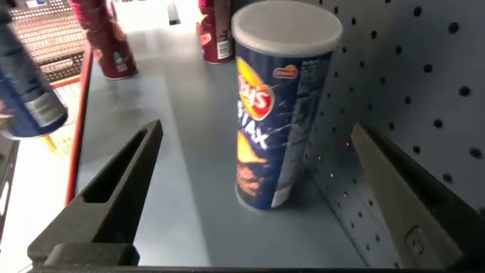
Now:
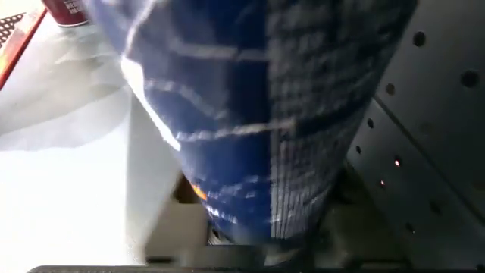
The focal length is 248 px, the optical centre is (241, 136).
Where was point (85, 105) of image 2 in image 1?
hidden
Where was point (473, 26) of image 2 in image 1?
[337, 112]
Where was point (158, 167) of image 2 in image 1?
[203, 170]
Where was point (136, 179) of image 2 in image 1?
[191, 177]
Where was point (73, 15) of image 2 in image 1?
[118, 71]
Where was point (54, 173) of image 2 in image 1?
hidden
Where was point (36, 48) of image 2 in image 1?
[92, 94]
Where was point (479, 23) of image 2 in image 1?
[338, 112]
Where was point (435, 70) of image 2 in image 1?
[330, 124]
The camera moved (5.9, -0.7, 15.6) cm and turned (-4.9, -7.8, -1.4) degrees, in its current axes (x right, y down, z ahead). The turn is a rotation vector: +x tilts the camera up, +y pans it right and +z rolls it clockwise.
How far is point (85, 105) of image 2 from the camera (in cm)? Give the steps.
Same point in image 1: hidden, so can't triangulate
Depth by eye ≈ 24.5 cm
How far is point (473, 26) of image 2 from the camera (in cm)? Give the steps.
Same point in image 1: (337, 112)
Lens distortion: small
Corrected for the turn = (337, 112) rotated by (4.9, 7.8, 1.4) degrees = (381, 91)
Parallax in x = 381 − 473 = -92 px
Pixels from centre = 381 − 241 = 140 px
Depth = (focal length × move right − pixels from centre × move ahead) ÷ parallax = (248 × 5.9 − 140 × 15.6) ÷ (-92) = (1463.2 − 2184) ÷ (-92) = -720.8 ÷ (-92) = 7.8 cm
